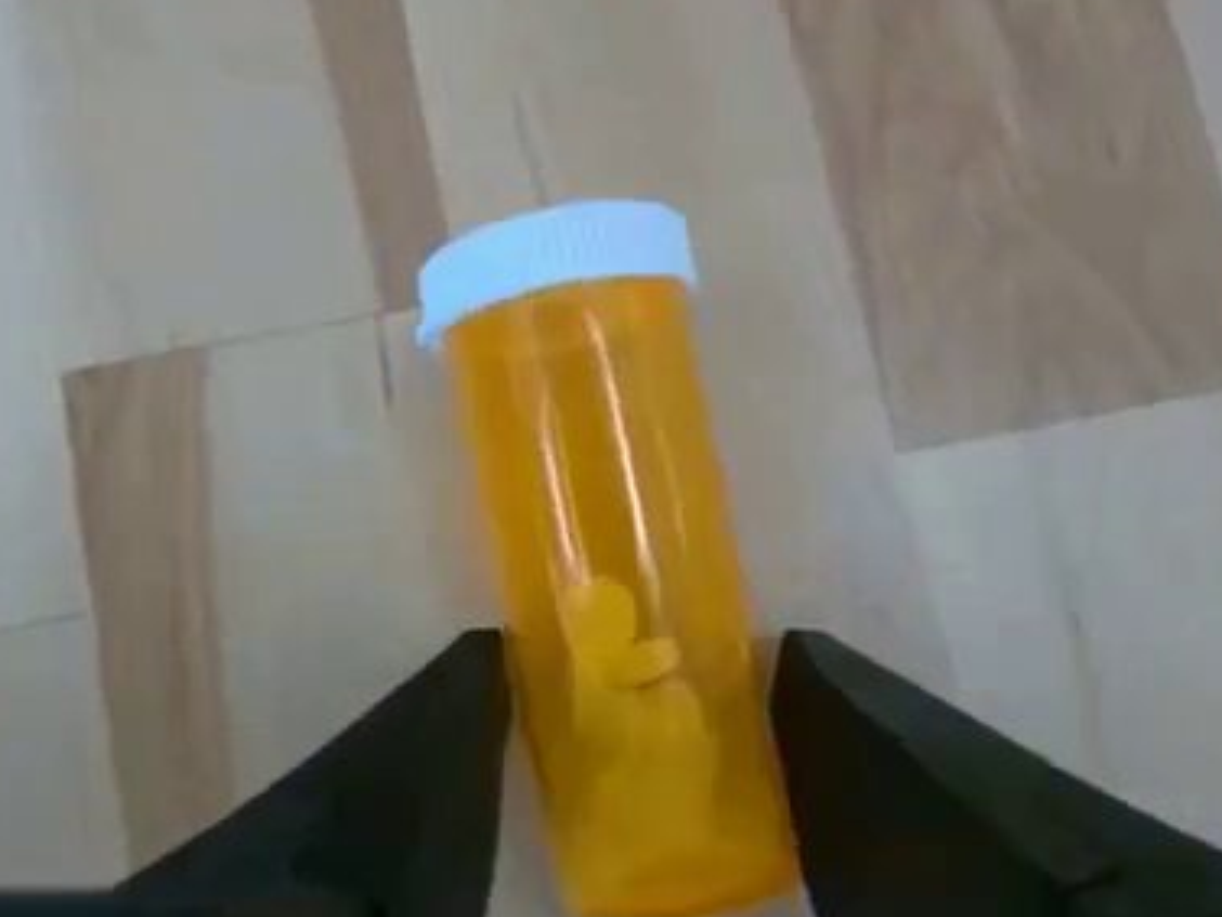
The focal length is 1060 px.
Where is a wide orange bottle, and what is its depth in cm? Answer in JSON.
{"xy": [612, 544], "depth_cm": 9.0}
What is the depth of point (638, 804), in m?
0.089
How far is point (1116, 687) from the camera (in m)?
0.099
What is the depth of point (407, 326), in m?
0.100
